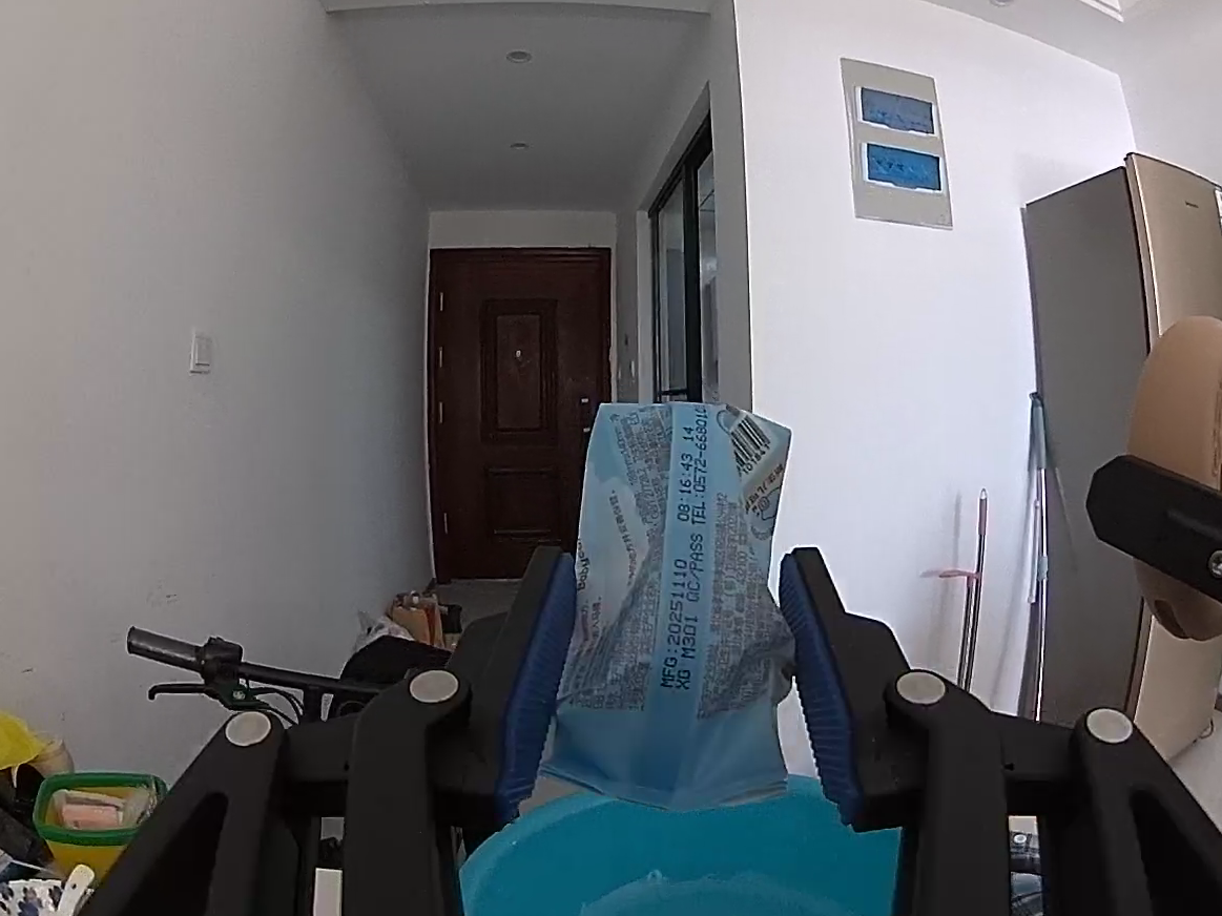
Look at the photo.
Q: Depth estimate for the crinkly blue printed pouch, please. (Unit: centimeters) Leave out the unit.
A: 9.4
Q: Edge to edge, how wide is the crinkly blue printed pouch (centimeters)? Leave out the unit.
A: 3.4
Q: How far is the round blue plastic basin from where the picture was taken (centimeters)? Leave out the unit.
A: 34.7
